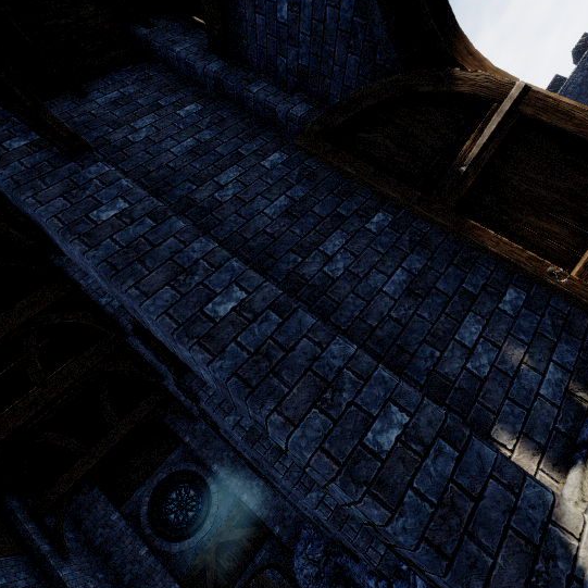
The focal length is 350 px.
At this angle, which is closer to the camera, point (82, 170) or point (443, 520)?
point (443, 520)

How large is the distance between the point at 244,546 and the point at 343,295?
12.3 meters

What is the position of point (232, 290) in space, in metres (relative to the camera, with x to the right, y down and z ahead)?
(-0.49, -0.03, 2.82)

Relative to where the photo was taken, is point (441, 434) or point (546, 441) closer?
point (441, 434)

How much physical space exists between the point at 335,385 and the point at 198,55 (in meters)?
4.91

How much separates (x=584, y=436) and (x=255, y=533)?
1232 centimetres

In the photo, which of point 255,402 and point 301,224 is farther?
point 301,224

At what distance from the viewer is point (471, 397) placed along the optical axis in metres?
2.72

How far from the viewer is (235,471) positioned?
42.3ft

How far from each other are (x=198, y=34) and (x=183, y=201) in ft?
10.8

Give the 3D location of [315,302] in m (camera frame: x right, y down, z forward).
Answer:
(0.20, 0.08, 3.13)

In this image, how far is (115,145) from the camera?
13.7ft

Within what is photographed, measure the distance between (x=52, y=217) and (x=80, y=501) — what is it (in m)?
13.0

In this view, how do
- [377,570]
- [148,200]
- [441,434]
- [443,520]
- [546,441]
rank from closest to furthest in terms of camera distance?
[443,520] → [441,434] → [546,441] → [148,200] → [377,570]

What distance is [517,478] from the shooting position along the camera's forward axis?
2.17 meters

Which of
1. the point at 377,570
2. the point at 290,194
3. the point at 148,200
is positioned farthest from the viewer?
the point at 377,570

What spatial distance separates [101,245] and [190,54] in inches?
136

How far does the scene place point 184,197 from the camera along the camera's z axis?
3.76 meters

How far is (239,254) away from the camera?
3377 millimetres

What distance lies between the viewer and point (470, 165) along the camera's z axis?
2.79 metres

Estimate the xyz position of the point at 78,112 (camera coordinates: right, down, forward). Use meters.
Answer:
(-2.73, -2.32, 4.48)

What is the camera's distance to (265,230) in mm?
3553

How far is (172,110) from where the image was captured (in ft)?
15.1
